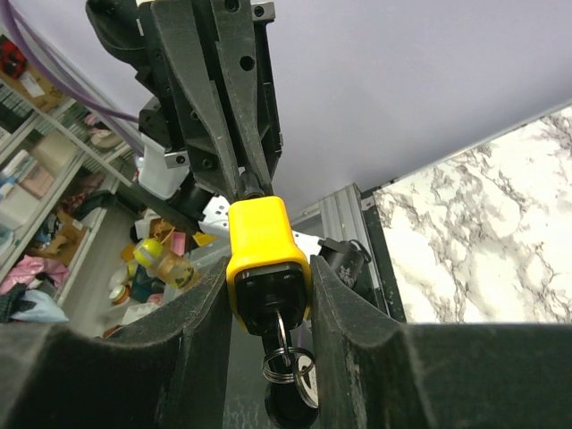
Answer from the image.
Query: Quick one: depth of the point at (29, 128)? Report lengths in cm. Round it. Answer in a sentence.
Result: From the viewpoint of this photo, the point at (29, 128) is 214 centimetres away.
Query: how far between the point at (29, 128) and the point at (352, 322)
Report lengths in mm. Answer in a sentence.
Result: Taking depth into account, the point at (29, 128) and the point at (352, 322) are 2681 millimetres apart.
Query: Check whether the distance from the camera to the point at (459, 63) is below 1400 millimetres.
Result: Yep.
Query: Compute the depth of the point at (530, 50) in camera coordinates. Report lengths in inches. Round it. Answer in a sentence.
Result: Seen from the camera, the point at (530, 50) lies at a depth of 24 inches.
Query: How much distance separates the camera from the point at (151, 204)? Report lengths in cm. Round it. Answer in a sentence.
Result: Looking through the camera, the point at (151, 204) is about 54 centimetres away.
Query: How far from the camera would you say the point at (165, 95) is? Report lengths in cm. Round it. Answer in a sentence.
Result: The z-distance from the camera to the point at (165, 95) is 22 centimetres.
